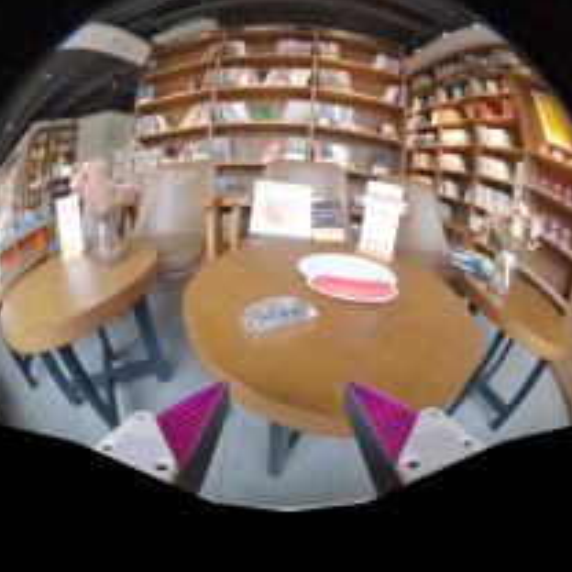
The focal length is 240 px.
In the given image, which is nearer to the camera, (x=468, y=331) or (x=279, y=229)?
(x=468, y=331)

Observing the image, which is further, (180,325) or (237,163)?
(237,163)

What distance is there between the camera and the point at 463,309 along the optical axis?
0.42 m

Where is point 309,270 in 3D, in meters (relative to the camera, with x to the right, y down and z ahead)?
(0.053, -0.034, 0.542)

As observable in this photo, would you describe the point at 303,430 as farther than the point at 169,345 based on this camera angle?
No

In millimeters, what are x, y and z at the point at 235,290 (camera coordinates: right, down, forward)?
(-94, 7, 440)

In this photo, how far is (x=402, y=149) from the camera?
5.914 ft

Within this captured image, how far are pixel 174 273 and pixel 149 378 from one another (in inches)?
17.62

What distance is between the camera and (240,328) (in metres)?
0.34

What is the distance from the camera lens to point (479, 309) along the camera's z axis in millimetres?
518

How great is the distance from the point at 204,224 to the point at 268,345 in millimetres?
1071

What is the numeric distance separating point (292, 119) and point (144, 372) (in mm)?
2108

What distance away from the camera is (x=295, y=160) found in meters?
1.21

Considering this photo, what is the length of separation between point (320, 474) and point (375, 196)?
0.84m

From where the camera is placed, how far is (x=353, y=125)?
1.72 m

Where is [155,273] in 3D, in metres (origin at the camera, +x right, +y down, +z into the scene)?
(-0.329, -0.033, 0.544)

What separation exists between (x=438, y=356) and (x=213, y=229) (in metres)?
0.94

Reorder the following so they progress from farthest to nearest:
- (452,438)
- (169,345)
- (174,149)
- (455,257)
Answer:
(174,149) > (169,345) > (455,257) > (452,438)

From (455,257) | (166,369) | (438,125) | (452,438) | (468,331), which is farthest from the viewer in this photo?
(438,125)

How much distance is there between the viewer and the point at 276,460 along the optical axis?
1.535 feet

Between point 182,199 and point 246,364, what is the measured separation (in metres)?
1.19

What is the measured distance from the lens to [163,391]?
2.559 ft

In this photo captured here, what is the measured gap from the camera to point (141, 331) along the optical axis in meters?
0.68
